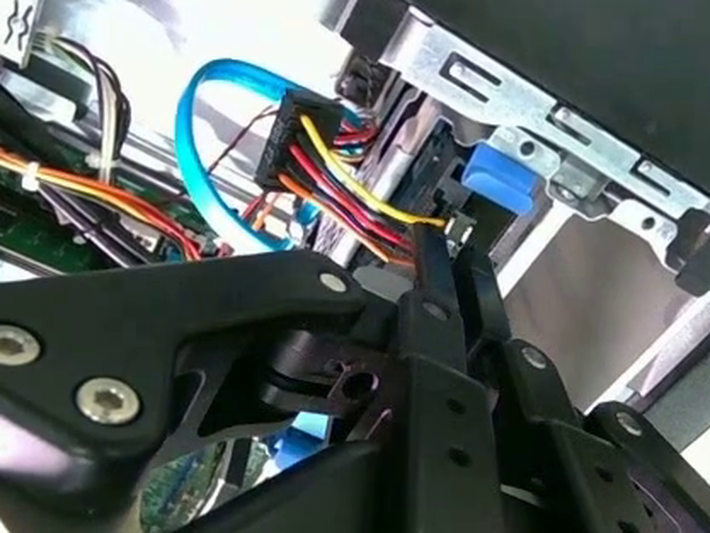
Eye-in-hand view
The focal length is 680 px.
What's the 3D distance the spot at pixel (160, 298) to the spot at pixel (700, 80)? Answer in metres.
About 0.105 metres
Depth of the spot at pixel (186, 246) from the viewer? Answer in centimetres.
About 25.8 centimetres
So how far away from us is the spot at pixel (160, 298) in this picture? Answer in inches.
About 3.5 inches
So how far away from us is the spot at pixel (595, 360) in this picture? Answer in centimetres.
About 19.9 centimetres
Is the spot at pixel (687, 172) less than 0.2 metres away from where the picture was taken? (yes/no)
Yes
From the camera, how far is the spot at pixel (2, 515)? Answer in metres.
About 0.066 metres
